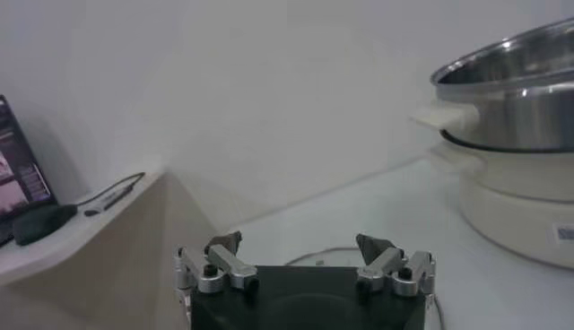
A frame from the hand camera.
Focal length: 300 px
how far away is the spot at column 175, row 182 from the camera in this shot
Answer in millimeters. Around 703mm
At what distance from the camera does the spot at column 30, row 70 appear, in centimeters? Around 62.2cm
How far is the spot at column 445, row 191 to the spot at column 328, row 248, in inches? Around 9.3in
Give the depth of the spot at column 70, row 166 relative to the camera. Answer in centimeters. Around 69.0cm
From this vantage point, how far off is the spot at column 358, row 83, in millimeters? Around 632mm
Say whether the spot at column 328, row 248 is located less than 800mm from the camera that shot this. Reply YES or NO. YES
